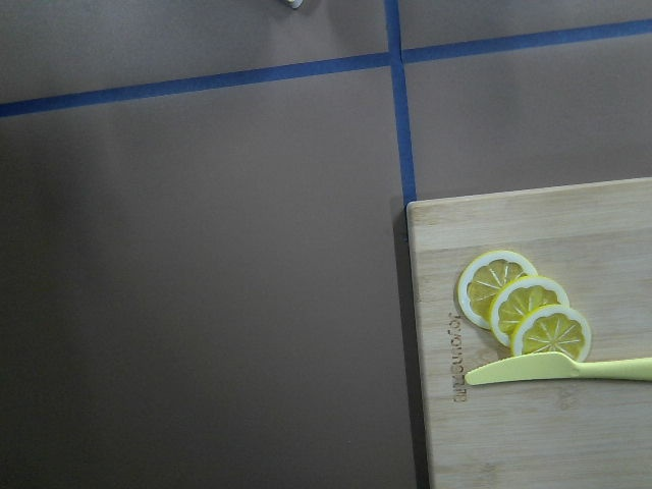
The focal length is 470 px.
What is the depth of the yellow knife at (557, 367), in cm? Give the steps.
True size ~ 2.0 cm
Endpoints: (557, 352), (558, 378)
Size in pixels = sqrt((558 - 557)**2 + (378 - 352)**2) = 26 px
Distance from the camera = focal length * true size / size in pixels = 470 * 2.0 / 26 = 36.2 cm
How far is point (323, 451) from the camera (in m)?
0.373
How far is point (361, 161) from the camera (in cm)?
35.2
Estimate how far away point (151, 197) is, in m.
0.360
